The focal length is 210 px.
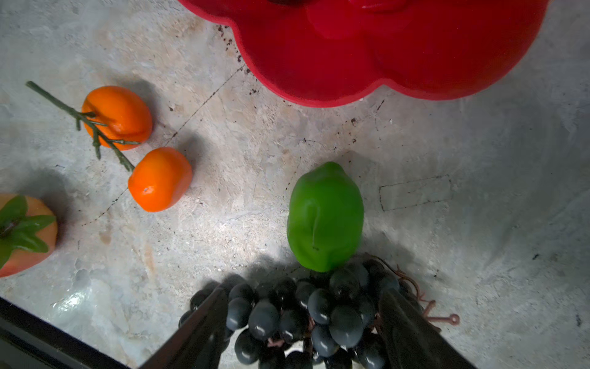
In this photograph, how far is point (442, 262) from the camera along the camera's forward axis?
0.540 feet

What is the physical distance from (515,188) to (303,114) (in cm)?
16.9

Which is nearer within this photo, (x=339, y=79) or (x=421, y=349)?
(x=421, y=349)

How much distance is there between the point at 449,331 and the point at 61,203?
34.2 cm

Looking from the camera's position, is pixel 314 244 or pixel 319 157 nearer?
pixel 314 244

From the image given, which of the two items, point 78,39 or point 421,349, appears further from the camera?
point 78,39

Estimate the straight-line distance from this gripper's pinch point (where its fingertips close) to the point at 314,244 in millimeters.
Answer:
32

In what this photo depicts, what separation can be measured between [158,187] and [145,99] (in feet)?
0.27

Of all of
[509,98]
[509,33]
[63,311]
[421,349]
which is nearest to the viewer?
[421,349]

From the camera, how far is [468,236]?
0.16 m

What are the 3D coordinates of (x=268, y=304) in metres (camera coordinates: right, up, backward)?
(-0.022, -0.071, -0.128)

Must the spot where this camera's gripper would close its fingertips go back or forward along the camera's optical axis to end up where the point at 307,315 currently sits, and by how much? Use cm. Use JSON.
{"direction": "forward", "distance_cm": 4.2}

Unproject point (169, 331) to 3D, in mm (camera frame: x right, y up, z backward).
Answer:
(-118, -123, -182)

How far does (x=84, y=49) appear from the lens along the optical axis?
0.17 metres

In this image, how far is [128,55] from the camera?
0.17 m

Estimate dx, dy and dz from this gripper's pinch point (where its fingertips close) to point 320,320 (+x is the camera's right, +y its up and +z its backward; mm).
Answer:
(11, -27, -29)

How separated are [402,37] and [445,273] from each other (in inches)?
6.65

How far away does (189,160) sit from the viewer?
170mm

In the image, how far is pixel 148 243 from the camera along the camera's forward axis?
17.7cm

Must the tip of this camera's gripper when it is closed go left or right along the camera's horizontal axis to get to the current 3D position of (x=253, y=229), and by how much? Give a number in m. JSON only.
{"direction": "left", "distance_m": 0.041}

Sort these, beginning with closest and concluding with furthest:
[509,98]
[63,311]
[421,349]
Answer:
[421,349] < [509,98] < [63,311]

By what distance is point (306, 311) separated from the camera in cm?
13.7

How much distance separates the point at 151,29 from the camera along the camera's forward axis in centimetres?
16.4

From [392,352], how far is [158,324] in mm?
200

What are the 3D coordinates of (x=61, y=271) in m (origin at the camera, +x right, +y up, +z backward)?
(-0.215, -0.074, -0.184)

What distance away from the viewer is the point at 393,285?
134 mm

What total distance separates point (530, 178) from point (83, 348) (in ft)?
1.32
